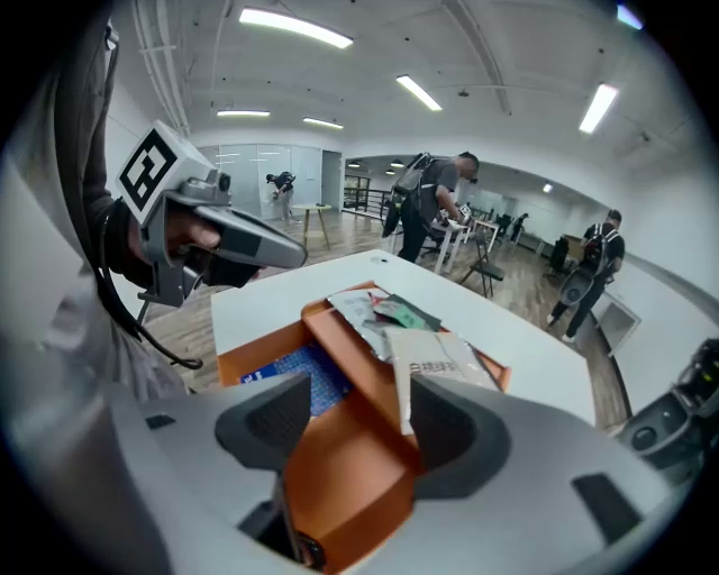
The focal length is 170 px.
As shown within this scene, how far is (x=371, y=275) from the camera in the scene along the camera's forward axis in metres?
0.49

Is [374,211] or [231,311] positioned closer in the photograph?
[231,311]

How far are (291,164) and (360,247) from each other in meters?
3.87

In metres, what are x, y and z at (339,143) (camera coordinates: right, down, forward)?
(-0.759, -5.127, 4.722)

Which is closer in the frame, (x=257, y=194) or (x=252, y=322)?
(x=252, y=322)

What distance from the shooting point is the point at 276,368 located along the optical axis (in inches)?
7.97

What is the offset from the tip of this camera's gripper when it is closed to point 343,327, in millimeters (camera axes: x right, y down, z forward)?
(-17, -8, 104)

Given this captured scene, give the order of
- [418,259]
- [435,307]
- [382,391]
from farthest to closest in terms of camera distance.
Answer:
[418,259], [435,307], [382,391]

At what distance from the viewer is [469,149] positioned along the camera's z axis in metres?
2.74

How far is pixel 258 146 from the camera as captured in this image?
3.34 meters

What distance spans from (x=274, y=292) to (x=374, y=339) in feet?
1.00

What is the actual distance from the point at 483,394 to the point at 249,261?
0.574 feet

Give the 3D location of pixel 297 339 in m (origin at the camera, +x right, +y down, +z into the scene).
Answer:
(-0.093, 0.069, 0.231)

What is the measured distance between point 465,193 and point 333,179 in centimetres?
418.3

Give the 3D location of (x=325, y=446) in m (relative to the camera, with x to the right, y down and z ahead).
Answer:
(-0.039, 0.165, 0.142)

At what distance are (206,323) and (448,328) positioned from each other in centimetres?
174.3

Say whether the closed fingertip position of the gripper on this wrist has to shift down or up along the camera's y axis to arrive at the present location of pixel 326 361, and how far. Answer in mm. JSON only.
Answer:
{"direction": "down", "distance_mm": 43}

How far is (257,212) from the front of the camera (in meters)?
4.12

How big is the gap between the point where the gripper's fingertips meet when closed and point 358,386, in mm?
57

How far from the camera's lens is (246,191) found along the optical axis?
3.67m

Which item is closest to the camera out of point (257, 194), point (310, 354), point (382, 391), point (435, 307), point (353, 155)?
point (382, 391)

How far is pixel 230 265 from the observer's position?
0.15 meters

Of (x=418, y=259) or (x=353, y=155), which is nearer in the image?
(x=418, y=259)

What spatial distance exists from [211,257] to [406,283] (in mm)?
429

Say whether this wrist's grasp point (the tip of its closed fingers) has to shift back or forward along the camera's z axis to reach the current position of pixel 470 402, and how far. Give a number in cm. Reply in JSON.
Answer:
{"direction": "back", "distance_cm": 5.8}

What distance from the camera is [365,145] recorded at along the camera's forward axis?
4320mm

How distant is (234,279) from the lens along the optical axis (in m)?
0.17
